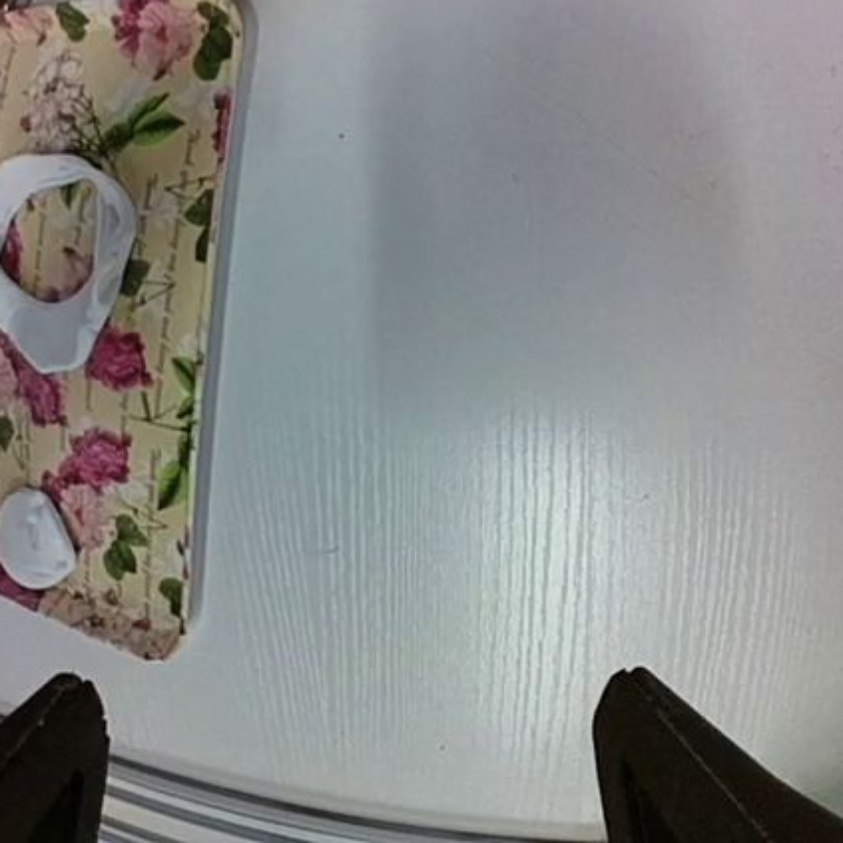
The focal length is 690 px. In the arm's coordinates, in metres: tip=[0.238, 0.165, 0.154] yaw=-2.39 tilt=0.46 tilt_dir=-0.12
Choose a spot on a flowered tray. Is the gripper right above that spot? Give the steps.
Flowered tray: at (120, 80)
Spot straight below the gripper: (494, 457)
Error right in the picture ≈ -0.157 m
Error up in the picture ≈ 0.152 m
Picture right, in the arm's axes = (cos(yaw), sin(yaw)) = (cos(-2.39), sin(-2.39)) = (-0.731, -0.683)
Picture up, in the arm's axes = (-sin(yaw), cos(yaw)) = (0.683, -0.731)
Move = error right × picture right + error up × picture up = -0.157 × (-0.731, -0.683) + 0.152 × (0.683, -0.731) = (0.219, -0.004) m
Goal = tip + move = (0.238, 0.165) + (0.219, -0.004) = (0.457, 0.161) m
Length of the move = √(0.219² + (-0.004)²) = 0.219 m
Lined up (within 0.02 m)? 0.219 ≥ 0.02, so no
